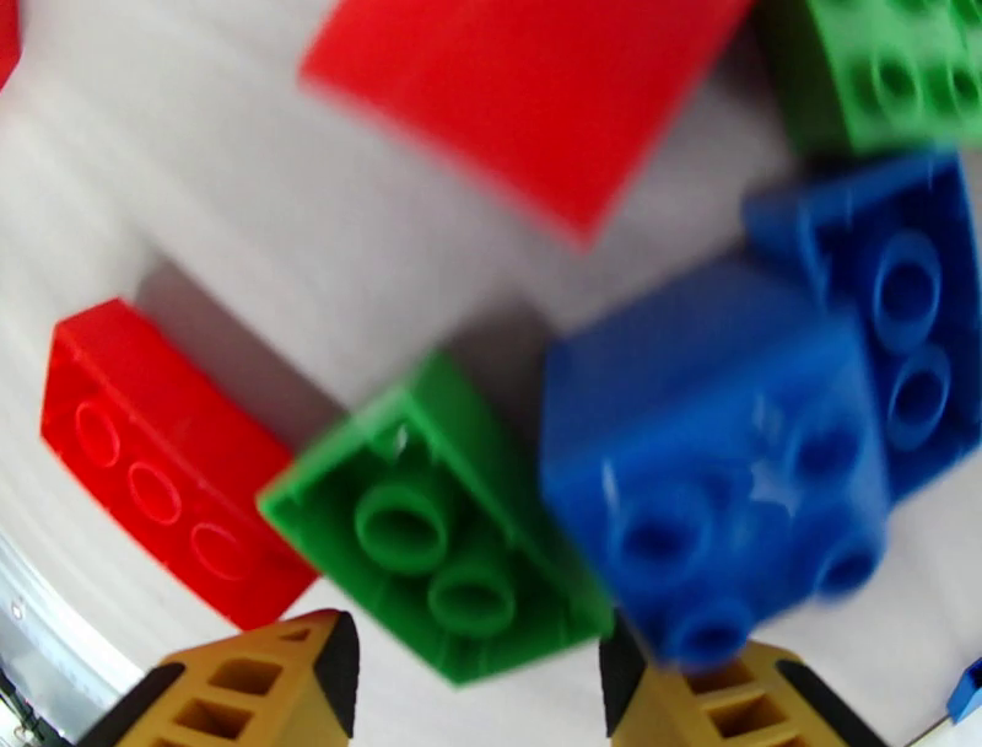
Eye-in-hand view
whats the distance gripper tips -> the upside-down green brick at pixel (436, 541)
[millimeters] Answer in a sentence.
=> The upside-down green brick at pixel (436, 541) sits 35 mm from the gripper's fingertips.
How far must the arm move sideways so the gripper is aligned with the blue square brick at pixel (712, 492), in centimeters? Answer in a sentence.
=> I need to move sideways to line up with the blue square brick at pixel (712, 492), and the move is 1.6 cm right.
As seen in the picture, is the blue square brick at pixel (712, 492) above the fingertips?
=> Yes.
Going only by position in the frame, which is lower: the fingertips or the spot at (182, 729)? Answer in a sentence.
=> In the frame, the spot at (182, 729) appears lower than the fingertips.
